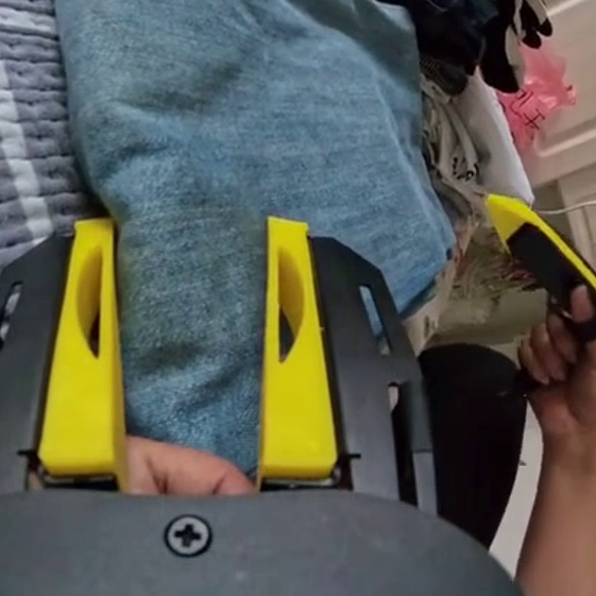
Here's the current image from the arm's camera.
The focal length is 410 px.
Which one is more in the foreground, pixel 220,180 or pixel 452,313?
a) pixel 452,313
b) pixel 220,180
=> b) pixel 220,180
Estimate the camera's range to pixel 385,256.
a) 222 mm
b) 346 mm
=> a) 222 mm
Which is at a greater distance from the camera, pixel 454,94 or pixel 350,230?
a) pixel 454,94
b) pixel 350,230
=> a) pixel 454,94
